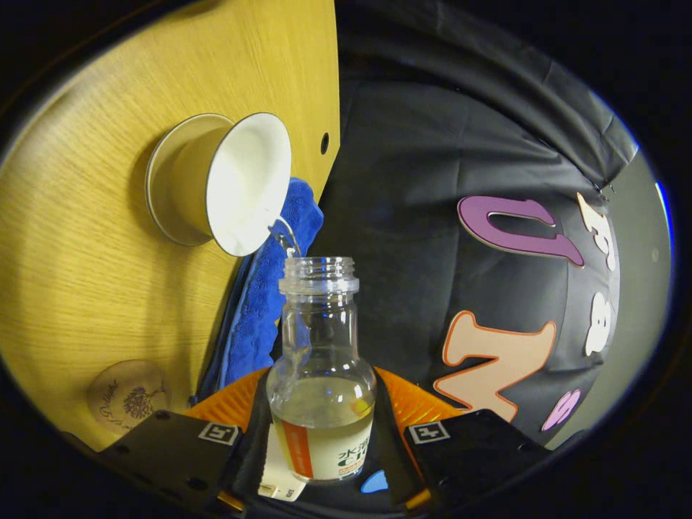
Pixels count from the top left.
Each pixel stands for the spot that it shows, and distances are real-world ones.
**Calculate the distance from pixel [439, 123] to pixel [310, 154].**
0.489 m

**Calculate the distance from pixel [255, 107] to pixel [181, 290].**
0.214 m

**Calculate the distance from pixel [411, 99] to pixel [223, 301].**
0.840 m

**I need to know if pixel [439, 123] is closer than 0.4 m to the camera.**
no

**Find the depth of pixel [255, 107].**
0.172 m

**Pixel [411, 99]: how much farther than pixel [181, 290]?**
0.417 m

**What distance separates pixel [355, 122] from the camera?**
0.602 m

